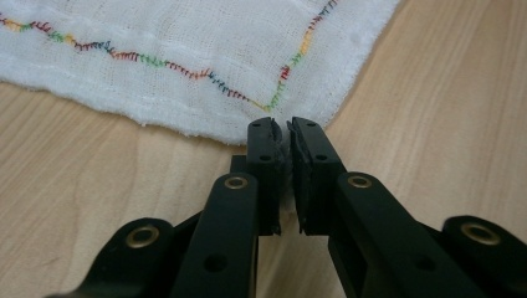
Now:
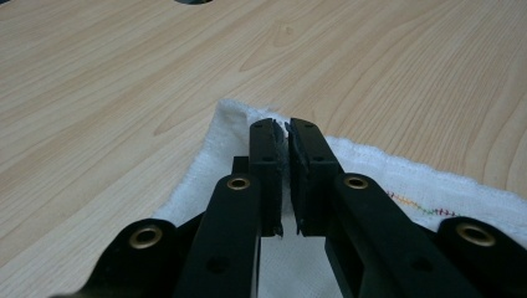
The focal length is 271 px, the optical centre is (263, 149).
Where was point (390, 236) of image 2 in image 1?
on the gripper
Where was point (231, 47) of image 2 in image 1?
out of view
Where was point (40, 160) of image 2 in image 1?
out of view
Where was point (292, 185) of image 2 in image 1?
on the gripper
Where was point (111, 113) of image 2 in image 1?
out of view
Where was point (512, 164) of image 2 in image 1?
out of view
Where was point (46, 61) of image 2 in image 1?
out of view
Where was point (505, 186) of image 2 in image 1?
out of view
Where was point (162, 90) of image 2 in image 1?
out of view
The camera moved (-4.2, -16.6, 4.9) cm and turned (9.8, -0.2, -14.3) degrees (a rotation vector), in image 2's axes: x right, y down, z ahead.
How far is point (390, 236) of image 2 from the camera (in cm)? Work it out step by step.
In image 1: it moves with the camera, so can't triangulate
Depth: about 5.5 cm
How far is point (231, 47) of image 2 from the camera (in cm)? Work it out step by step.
In image 1: out of view, so can't triangulate
Depth: about 20.9 cm
